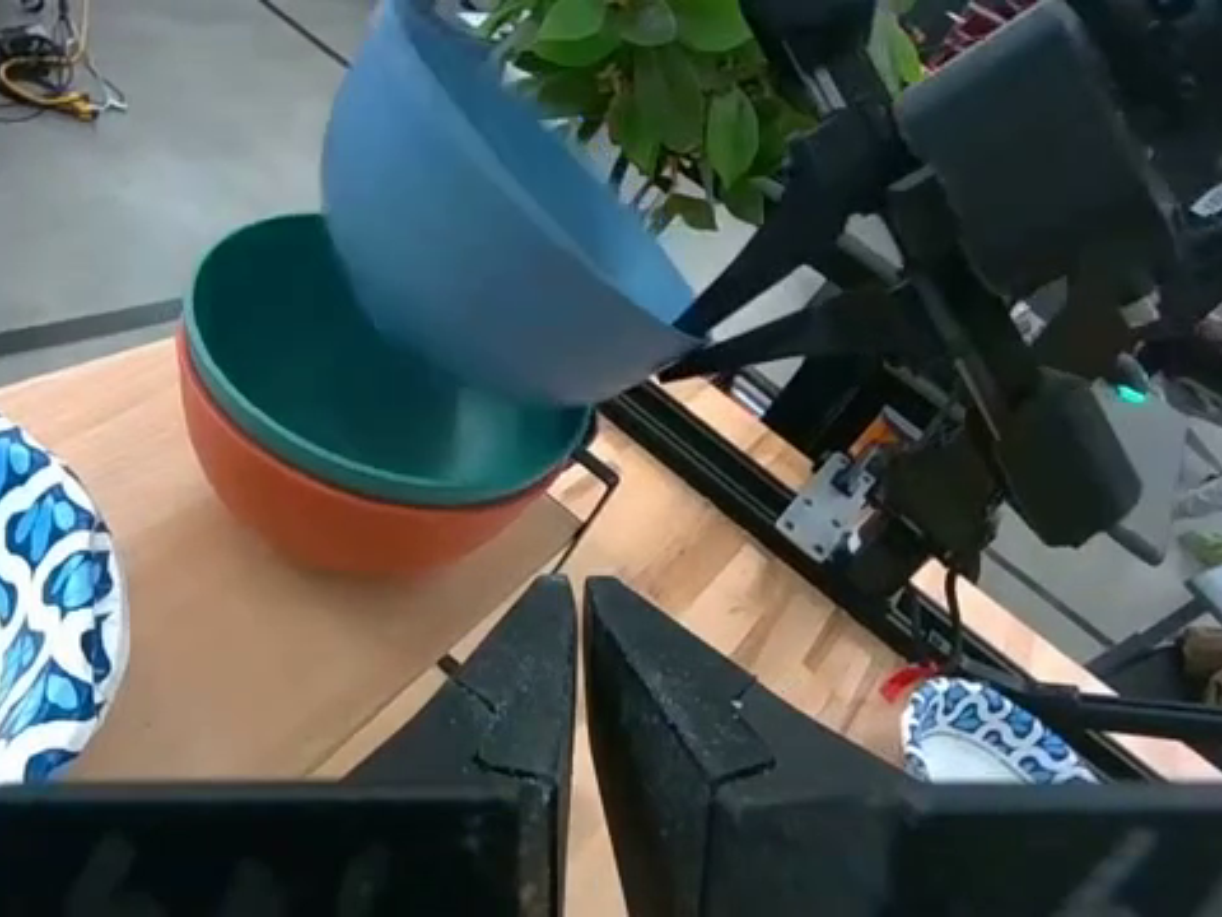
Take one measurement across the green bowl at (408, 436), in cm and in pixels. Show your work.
Real size ≈ 12.9 cm
Opposite edges: (201, 268), (517, 492)
Size in pixels = √((517 - 201)² + (492 - 268)²) = 387 px
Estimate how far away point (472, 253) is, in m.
0.21
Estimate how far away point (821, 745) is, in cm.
6.3
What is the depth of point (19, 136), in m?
2.23
